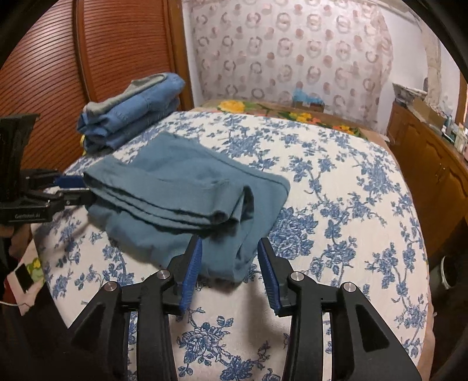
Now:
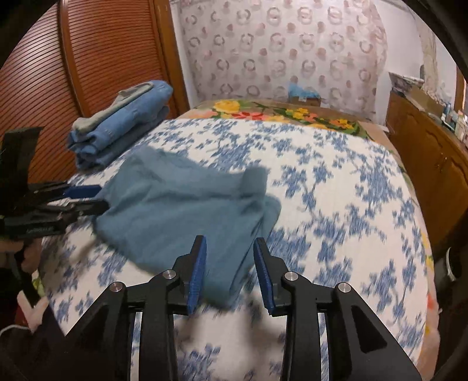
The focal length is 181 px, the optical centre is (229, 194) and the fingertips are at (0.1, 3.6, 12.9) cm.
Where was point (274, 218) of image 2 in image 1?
[284, 197]
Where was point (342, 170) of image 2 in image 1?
[345, 163]
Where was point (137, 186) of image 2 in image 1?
[147, 169]
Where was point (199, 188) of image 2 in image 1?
[211, 171]
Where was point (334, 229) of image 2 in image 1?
[338, 211]
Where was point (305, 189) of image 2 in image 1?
[311, 176]
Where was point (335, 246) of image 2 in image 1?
[340, 225]
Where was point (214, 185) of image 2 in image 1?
[226, 169]
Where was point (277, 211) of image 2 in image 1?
[286, 191]
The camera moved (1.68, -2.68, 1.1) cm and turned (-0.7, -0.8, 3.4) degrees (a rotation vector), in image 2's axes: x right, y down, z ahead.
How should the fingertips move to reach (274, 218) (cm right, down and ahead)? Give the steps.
Same point in image 1: (284, 197)
Lens distortion: small
With the camera's turn undone = (284, 197) rotated by (0.7, 0.8, -3.4) degrees = (287, 191)
Parallax in y = 191 - 218 = -27 px
Pixels from centre = 191 - 194 = -3 px
Depth = (focal length · move down - pixels from centre · move ahead) / parallax = (181 · (-2.68) - (-3) · 1.1) / (-27) = (-485.08 - (-3.3)) / (-27) = -481.78 / (-27) = 17.8 cm
Right of the camera ≈ 4.7 cm
Down from the camera ≈ 2.4 cm
From the fingertips = (right, down, depth) - fingertips = (4.7, 2.4, 17.8) - (0.1, 3.6, 12.9) = (4.6, -1.2, 4.9) cm
Would closing now pinch that exact spot? no
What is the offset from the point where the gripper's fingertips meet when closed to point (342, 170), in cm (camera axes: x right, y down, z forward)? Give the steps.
Same point in image 1: (345, 163)
Lens distortion: too large to triangulate
Depth by eye ≈ 21.9 cm
Right of the camera ≈ 16.2 cm
Down from the camera ≈ -3.4 cm
From the fingertips = (right, down, depth) - fingertips = (16.2, -3.4, 21.9) - (0.1, 3.6, 12.9) = (16.1, -7.0, 9.0) cm
Would closing now pinch that exact spot? no
